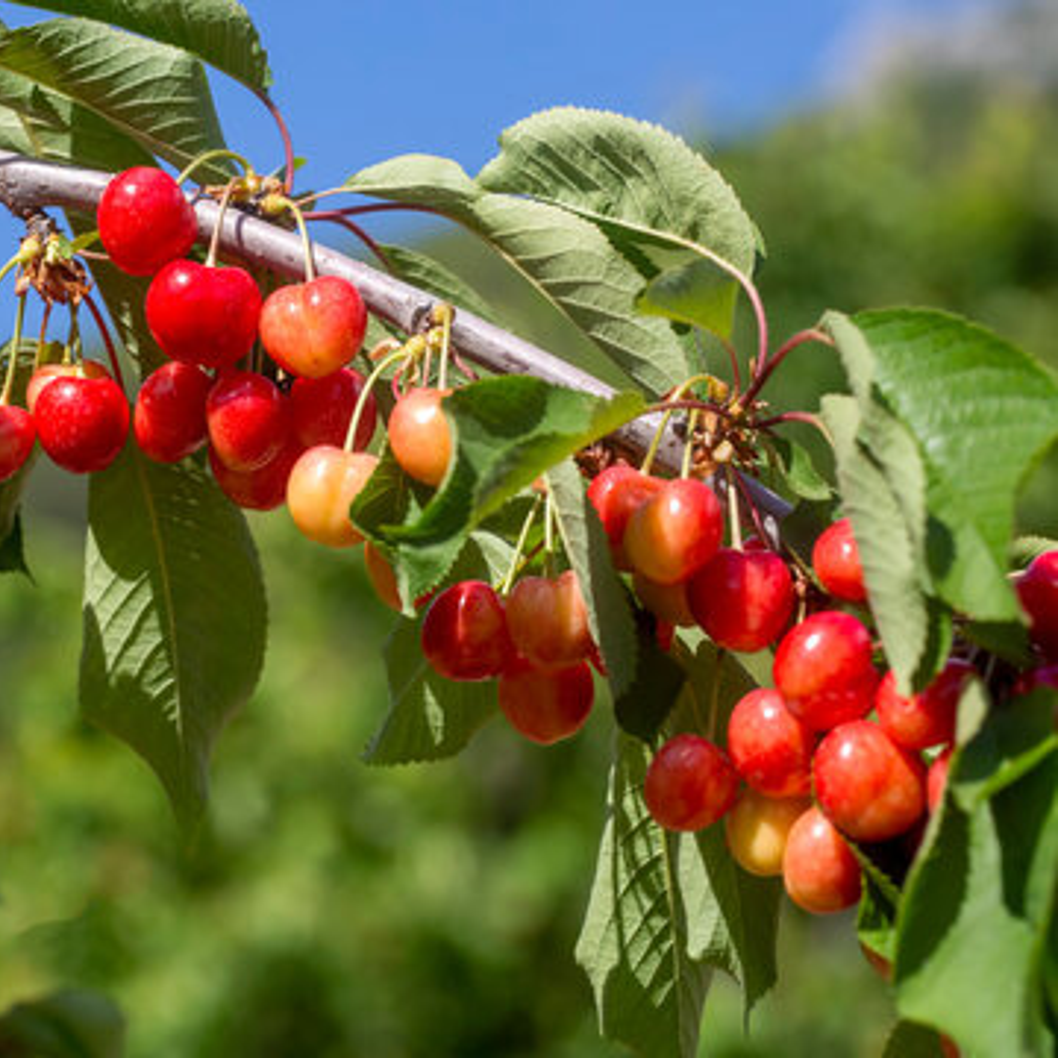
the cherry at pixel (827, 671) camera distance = 0.43 m
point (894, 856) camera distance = 0.43 m
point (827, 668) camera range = 0.43 m
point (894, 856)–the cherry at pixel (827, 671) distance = 0.03 m
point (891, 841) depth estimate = 0.43 m
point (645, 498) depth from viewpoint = 0.45 m
